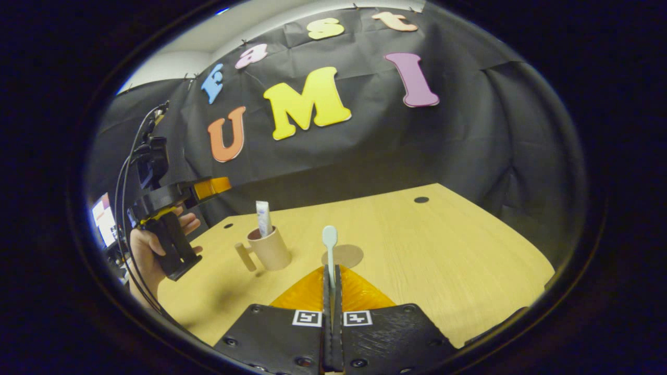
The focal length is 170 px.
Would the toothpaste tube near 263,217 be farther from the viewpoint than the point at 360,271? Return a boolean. true
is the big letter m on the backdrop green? no, it's yellow
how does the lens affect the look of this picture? it's a fisheye-style view, with curved distortion and dark edges around a round image.
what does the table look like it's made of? light wood or wood laminate
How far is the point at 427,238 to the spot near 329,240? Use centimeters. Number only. 25.9
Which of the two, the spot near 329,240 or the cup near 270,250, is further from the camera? cup
